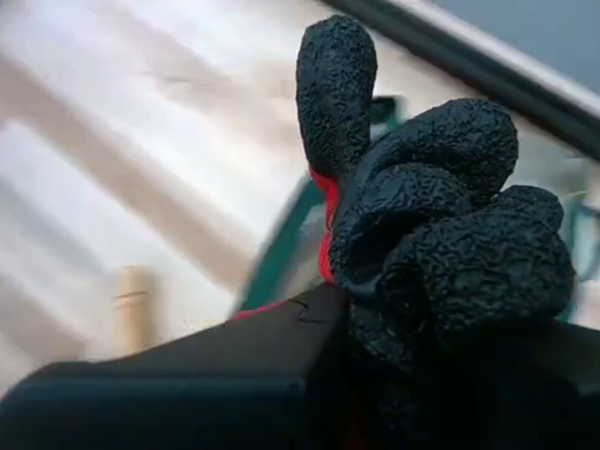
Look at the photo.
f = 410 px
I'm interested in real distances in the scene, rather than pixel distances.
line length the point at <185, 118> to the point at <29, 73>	6.2in.
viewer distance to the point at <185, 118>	13.2in.
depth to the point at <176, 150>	13.0in.
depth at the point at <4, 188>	13.9in.
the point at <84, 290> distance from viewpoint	12.6in.
